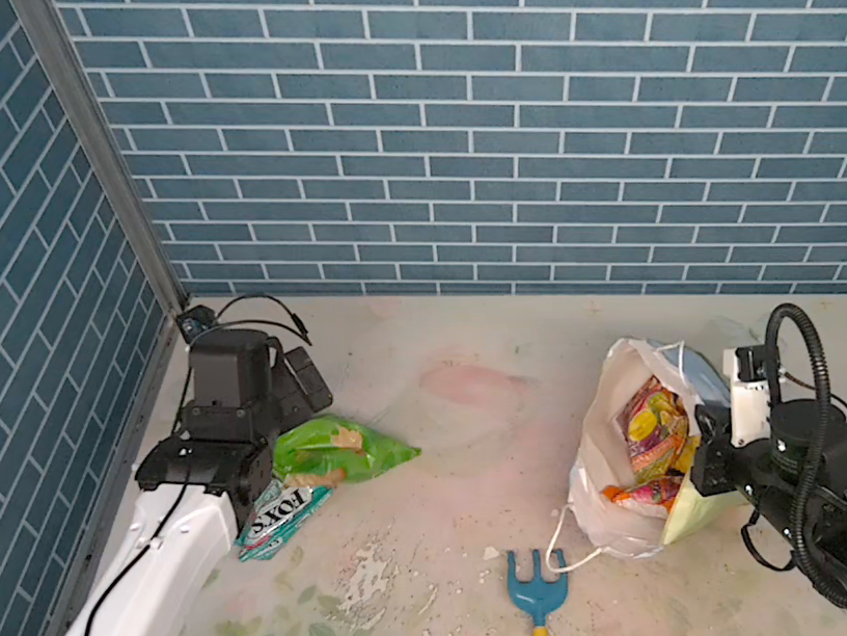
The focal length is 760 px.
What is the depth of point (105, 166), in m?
1.064
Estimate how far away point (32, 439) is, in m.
0.916
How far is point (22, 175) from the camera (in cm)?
90.9
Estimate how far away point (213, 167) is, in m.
1.106
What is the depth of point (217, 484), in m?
0.562
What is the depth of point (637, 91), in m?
1.007
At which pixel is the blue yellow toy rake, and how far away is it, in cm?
(541, 595), 90.3 cm
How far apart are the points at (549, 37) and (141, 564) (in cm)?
76.0
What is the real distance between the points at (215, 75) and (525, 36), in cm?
40.6
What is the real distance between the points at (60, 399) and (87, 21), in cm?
47.1
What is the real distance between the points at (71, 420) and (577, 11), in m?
0.825
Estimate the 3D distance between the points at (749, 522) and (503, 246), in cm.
64.3
